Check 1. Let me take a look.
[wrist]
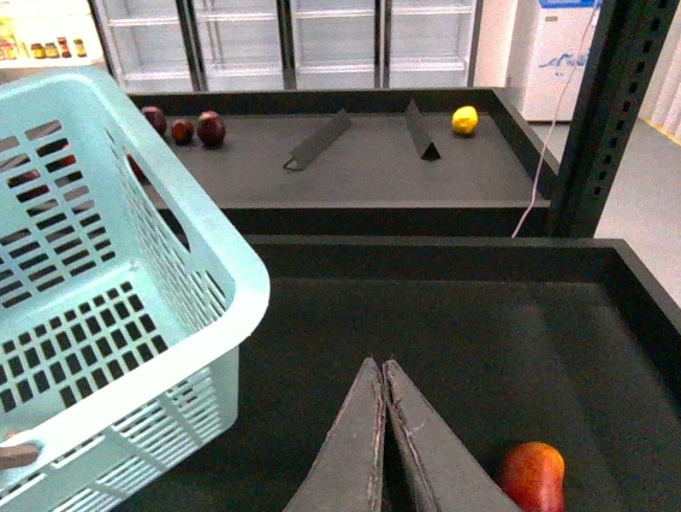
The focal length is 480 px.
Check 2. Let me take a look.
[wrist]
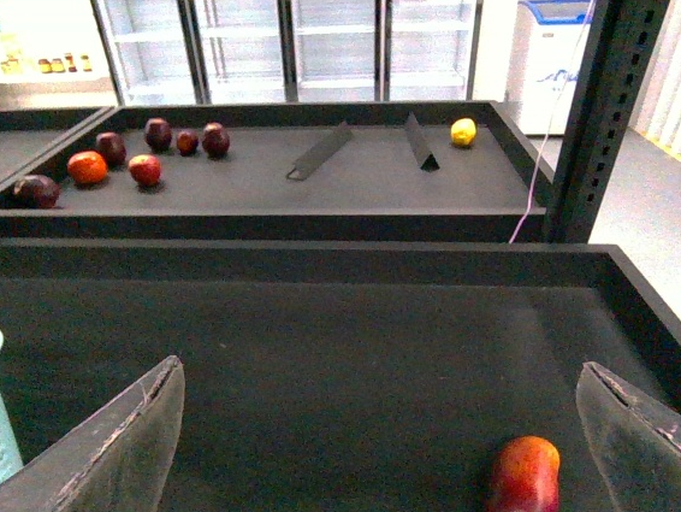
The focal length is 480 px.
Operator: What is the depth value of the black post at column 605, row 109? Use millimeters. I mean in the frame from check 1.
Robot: 668 mm
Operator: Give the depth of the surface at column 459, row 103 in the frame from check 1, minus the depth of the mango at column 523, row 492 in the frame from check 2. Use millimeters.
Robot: 1015 mm
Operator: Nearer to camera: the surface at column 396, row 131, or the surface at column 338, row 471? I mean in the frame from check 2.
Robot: the surface at column 338, row 471
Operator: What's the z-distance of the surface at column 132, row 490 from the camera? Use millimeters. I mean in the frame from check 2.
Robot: 78 mm
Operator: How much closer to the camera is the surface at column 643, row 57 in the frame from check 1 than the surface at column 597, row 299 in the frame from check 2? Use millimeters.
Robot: 161 mm
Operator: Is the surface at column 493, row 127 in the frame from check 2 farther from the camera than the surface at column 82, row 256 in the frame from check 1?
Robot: yes
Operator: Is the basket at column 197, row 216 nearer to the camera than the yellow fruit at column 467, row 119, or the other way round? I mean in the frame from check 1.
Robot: the basket
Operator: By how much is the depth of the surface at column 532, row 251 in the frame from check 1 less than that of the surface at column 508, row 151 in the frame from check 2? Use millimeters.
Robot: 512 mm
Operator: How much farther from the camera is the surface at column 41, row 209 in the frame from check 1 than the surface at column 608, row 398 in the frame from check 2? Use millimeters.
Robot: 301 mm
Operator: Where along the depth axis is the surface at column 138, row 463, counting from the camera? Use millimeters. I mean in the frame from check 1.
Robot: 284 mm
